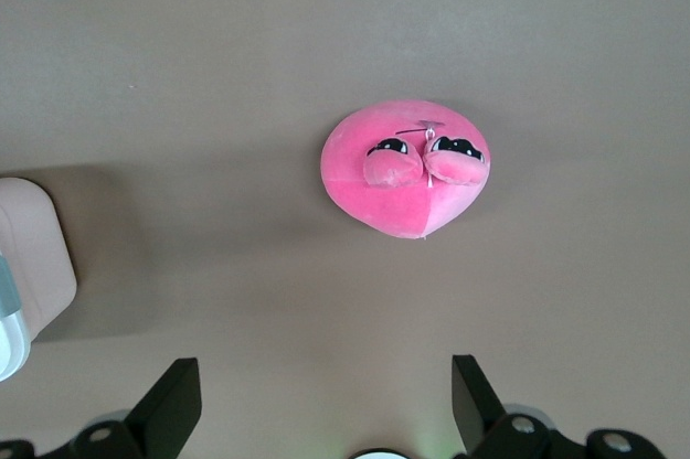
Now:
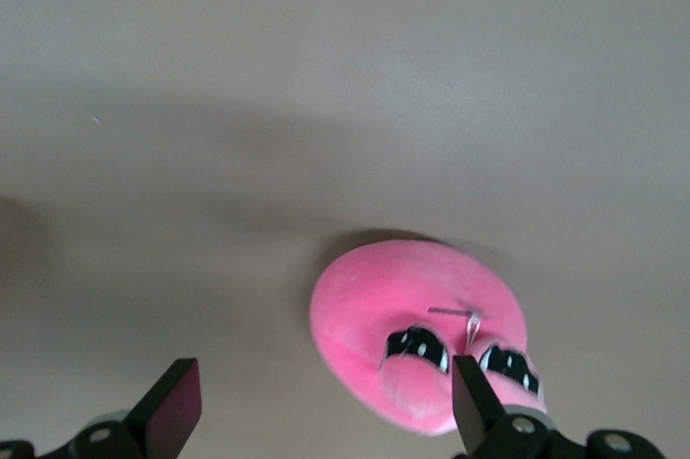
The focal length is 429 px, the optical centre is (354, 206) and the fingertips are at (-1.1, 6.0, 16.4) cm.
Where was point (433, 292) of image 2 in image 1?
[397, 122]
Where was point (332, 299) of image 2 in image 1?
[330, 153]
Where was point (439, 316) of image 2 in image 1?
[404, 134]
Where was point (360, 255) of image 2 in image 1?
[344, 120]
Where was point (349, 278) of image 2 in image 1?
[338, 135]
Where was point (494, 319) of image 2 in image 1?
[446, 128]
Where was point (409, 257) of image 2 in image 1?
[377, 109]
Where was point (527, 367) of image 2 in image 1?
[471, 146]
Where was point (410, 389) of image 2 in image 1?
[380, 167]
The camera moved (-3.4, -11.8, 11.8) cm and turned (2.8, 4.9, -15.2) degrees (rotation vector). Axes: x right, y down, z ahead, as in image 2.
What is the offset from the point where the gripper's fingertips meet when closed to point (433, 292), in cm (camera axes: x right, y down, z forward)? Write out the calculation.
Same point in image 1: (397, 122)
Lens distortion: small
With the camera's turn undone = (397, 122) rotated by (-2.8, -4.9, 15.2) degrees = (378, 153)
Disparity in y = 153 − 292 = -139 px
Pixels from centre = 153 − 206 = -53 px
Depth = (focal length × move down − pixels from centre × move ahead) / disparity = (429 × (-11.8) − (-53) × 11.8) / (-139) = (-5062.2 − (-625.4)) / (-139) = -4436.8 / (-139) = 31.9 cm
Right of the camera = (x − centre x) × depth / focal length = (433 − 354) × 31.9 / 429 = 5.9 cm
Down from the camera = (y − centre y) × depth / focal length = (292 − 206) × 31.9 / 429 = 6.4 cm
Offset = (right, down, depth) − fingertips = (5.9, 6.4, 31.9) − (-1.1, 6.0, 16.4) = (7.0, 0.4, 15.5) cm
Would closing now pinch that exact spot? no
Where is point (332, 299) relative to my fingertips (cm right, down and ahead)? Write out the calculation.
Same point in image 1: (330, 153)
Lens distortion: small
With the camera's turn undone = (330, 153) rotated by (-2.8, -4.9, 15.2) degrees = (306, 164)
Disparity in y = 164 − 299 = -135 px
Pixels from centre = 164 − 206 = -42 px
Depth = (focal length × move down − pixels from centre × move ahead) / disparity = (429 × (-11.8) − (-42) × 11.8) / (-135) = (-5062.2 − (-495.6)) / (-135) = -4566.6 / (-135) = 33.8 cm
Right of the camera = (x − centre x) × depth / focal length = (332 − 354) × 33.8 / 429 = -1.7 cm
Down from the camera = (y − centre y) × depth / focal length = (299 − 206) × 33.8 / 429 = 7.3 cm
Offset = (right, down, depth) − fingertips = (-1.7, 7.3, 33.8) − (-1.1, 6.0, 16.4) = (-0.6, 1.3, 17.4) cm
Would closing now pinch that exact spot? no
